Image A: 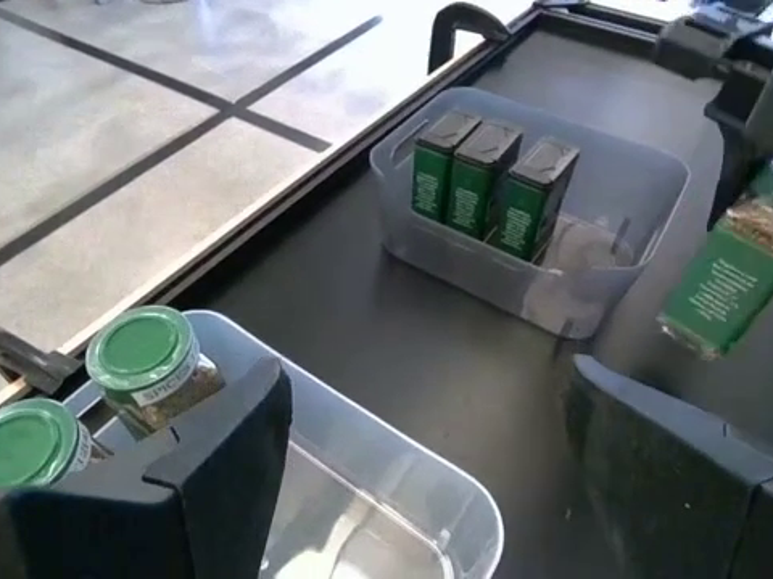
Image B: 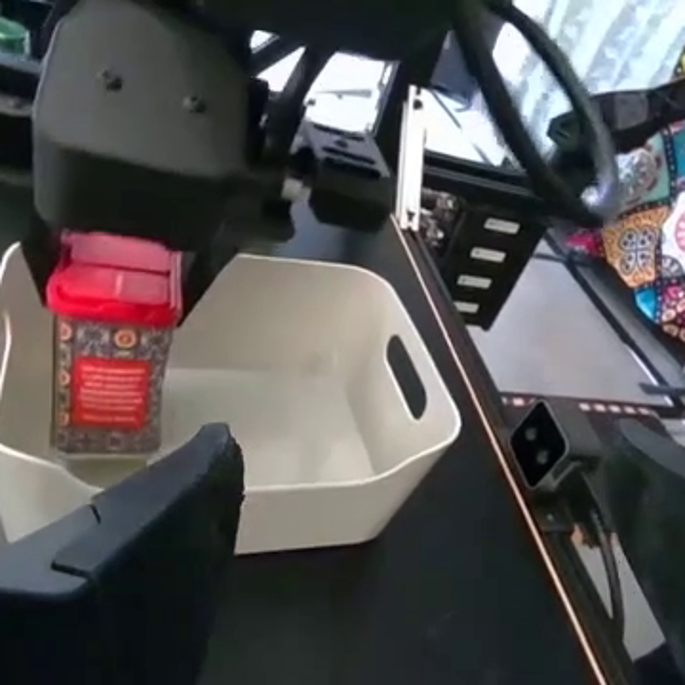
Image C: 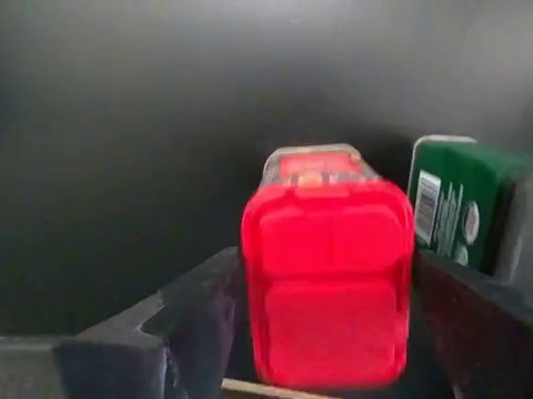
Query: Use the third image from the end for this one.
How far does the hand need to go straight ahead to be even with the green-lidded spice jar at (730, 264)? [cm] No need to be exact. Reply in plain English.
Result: Estimated 16 centimetres.
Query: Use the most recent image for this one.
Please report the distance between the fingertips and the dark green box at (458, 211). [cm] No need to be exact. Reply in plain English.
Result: It measures 5 centimetres.
